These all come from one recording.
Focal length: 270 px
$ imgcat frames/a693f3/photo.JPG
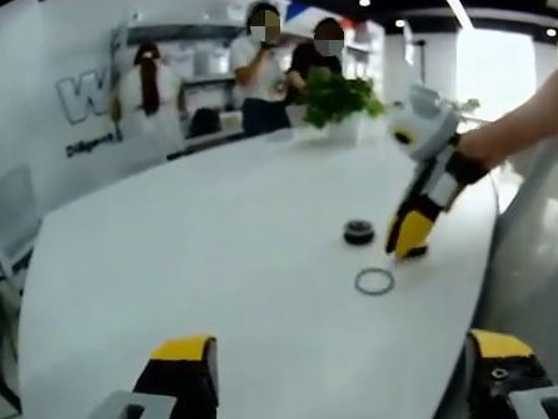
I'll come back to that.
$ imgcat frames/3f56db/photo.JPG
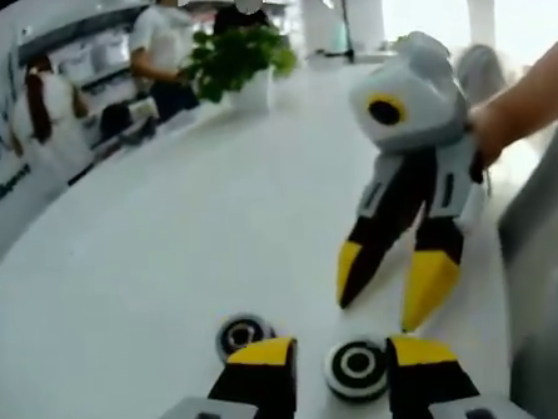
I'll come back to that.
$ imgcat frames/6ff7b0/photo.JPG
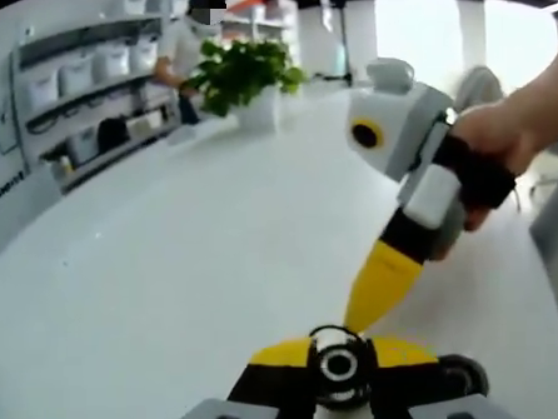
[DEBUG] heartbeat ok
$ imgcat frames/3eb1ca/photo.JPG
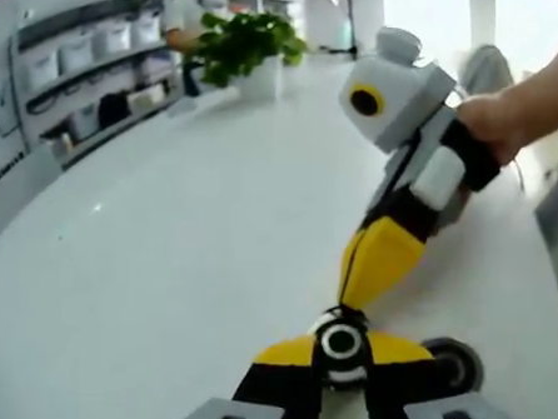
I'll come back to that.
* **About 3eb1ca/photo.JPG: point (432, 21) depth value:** 131 in.
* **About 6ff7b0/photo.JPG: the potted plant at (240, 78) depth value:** 27 in.
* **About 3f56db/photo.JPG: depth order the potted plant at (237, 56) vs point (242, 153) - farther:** The potted plant at (237, 56).
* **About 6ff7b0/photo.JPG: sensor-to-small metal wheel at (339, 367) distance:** 5 in.
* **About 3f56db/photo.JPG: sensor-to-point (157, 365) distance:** 7 in.
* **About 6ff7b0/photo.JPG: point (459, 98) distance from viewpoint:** 30 in.
